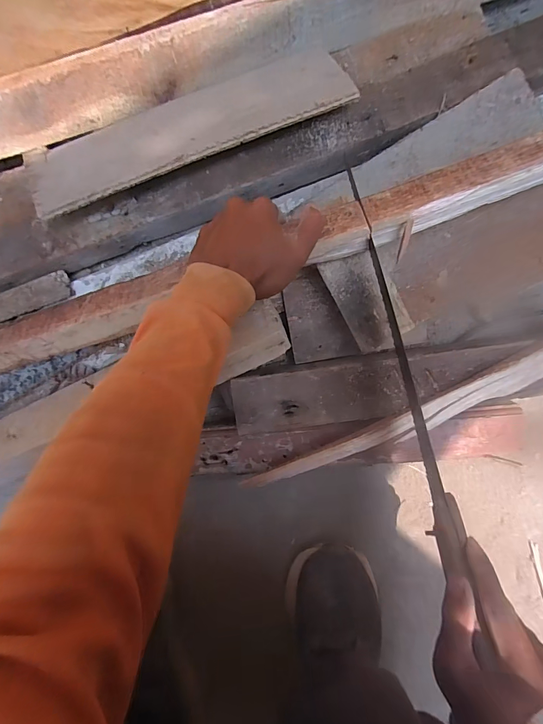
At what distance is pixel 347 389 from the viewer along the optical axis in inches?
15.46

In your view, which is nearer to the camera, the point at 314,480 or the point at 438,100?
the point at 438,100

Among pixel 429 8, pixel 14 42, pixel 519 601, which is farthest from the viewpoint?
pixel 519 601

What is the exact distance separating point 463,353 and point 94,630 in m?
0.40

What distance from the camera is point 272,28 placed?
0.37 metres

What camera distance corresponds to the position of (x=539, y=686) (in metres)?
0.24

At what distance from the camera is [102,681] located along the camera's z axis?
0.17 meters

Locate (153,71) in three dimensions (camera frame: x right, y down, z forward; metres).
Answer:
(-0.122, -0.301, 0.374)

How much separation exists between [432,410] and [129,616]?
0.33 m

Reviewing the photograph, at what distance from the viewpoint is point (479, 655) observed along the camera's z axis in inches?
10.52

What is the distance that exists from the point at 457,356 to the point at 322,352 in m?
0.15

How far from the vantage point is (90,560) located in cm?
17.9

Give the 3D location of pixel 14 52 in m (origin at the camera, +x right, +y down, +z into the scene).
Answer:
(-0.255, -0.307, 0.358)

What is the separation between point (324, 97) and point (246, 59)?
110 millimetres

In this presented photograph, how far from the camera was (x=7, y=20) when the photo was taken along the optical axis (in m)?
0.33

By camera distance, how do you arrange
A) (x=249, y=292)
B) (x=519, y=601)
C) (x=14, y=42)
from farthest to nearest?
(x=519, y=601) → (x=14, y=42) → (x=249, y=292)

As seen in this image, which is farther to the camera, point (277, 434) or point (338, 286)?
point (277, 434)

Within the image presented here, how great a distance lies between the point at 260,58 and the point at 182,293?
303 millimetres

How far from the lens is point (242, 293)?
28.1 cm

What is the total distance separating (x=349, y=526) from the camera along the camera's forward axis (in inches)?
18.52

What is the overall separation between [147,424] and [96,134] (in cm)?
34.7

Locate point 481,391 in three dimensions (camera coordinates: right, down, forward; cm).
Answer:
(22.3, 3.2, 38.4)
